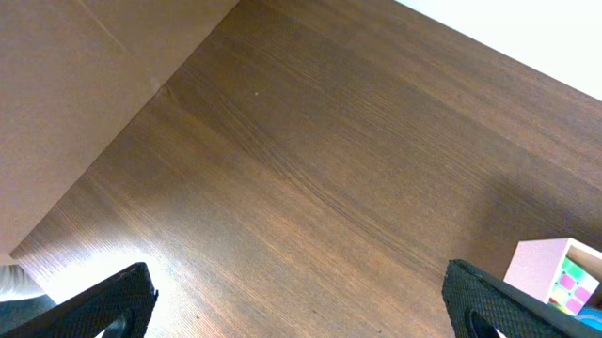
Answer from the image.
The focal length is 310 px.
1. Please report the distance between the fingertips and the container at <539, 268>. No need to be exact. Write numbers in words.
Forty-three centimetres.
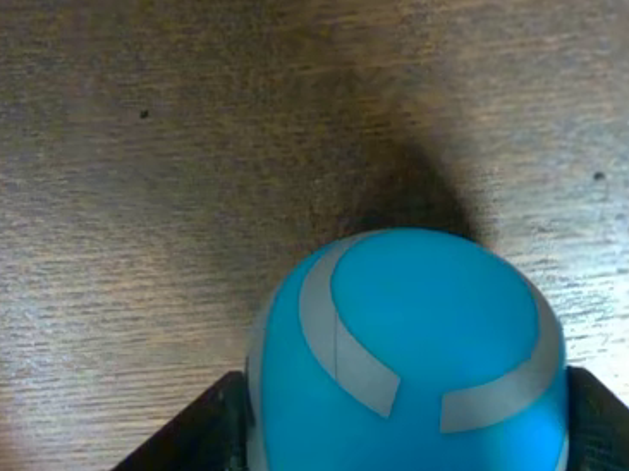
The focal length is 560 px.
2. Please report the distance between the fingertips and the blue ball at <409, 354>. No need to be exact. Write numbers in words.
Two centimetres.
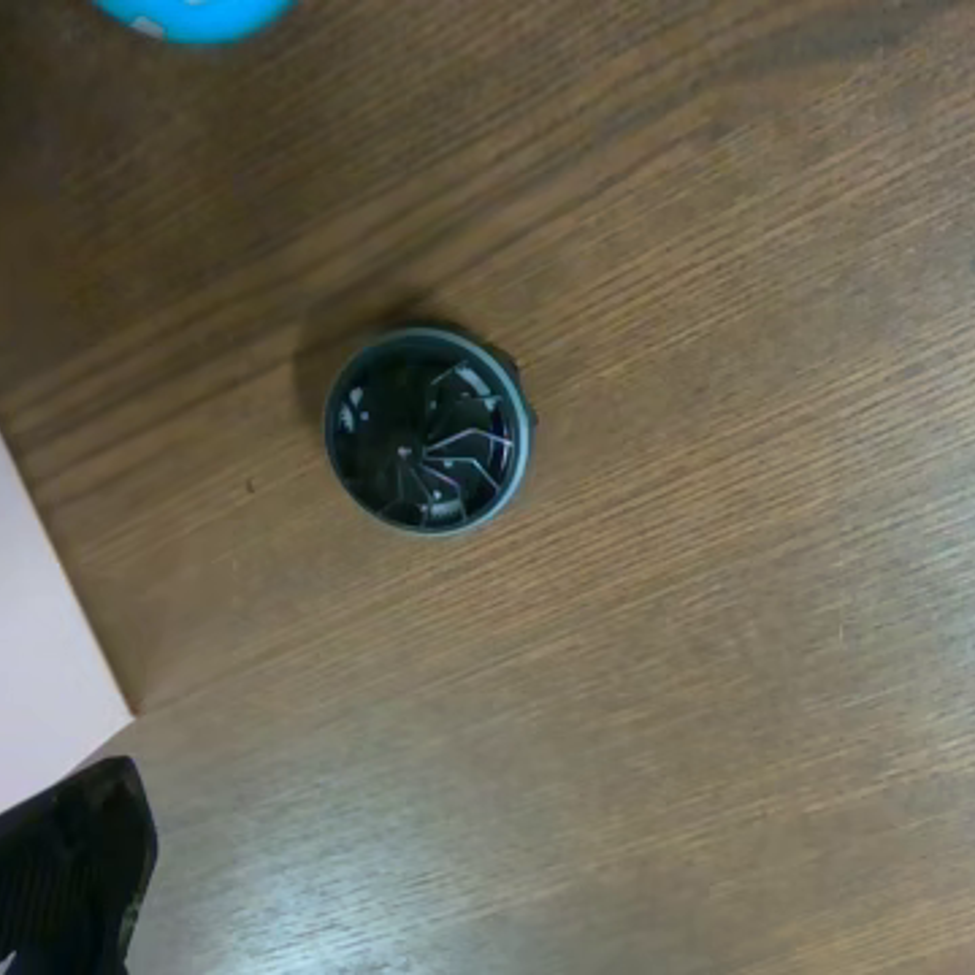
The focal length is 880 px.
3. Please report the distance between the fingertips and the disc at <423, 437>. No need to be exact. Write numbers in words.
Fourteen centimetres.
